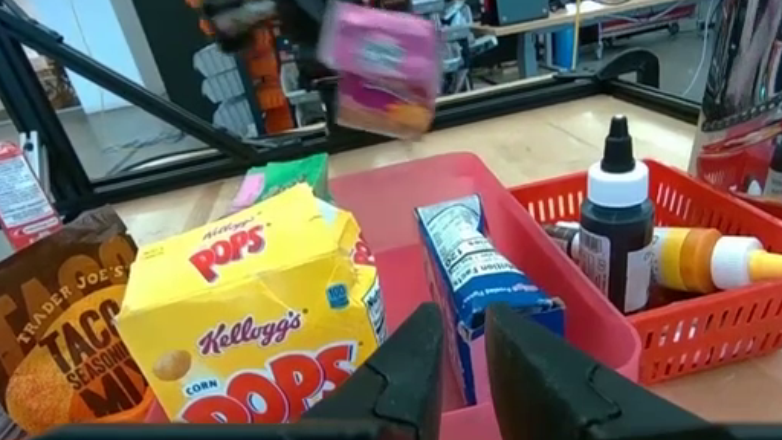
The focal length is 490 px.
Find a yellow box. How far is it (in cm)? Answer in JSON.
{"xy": [252, 312], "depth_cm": 13.6}
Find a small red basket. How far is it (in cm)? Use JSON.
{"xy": [714, 330], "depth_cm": 22.0}
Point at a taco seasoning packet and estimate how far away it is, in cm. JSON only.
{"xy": [25, 315], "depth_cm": 18.0}
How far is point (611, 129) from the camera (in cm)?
22.6
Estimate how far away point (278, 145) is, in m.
0.644
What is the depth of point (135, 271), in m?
0.144
